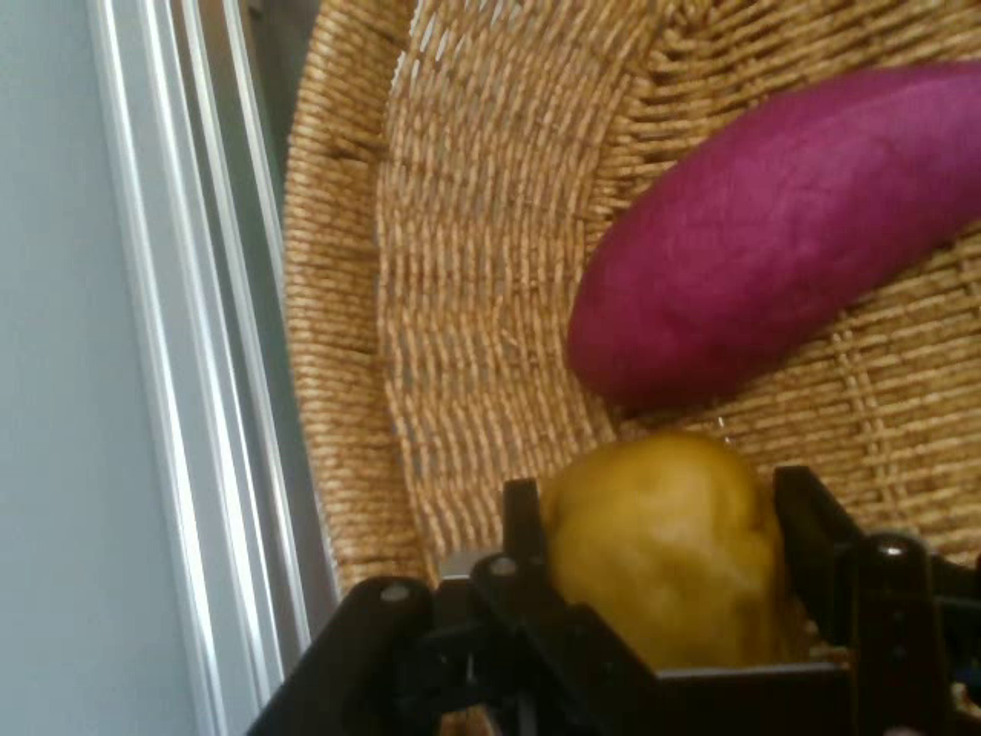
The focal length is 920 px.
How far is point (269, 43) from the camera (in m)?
0.521
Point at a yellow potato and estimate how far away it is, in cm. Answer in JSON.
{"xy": [667, 560], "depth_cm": 16.0}
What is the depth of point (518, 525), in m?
0.158
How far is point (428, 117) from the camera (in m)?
0.234
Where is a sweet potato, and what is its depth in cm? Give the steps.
Pixel: (782, 230)
Edge pixels: (717, 132), (842, 308)
Size in pixels = √((842 − 717)² + (308 − 132)²) = 216 px
Physical size ≈ 4.5 cm
Depth = focal length × physical size / size in pixels = 920 × 4.5 / 216 = 19.2 cm
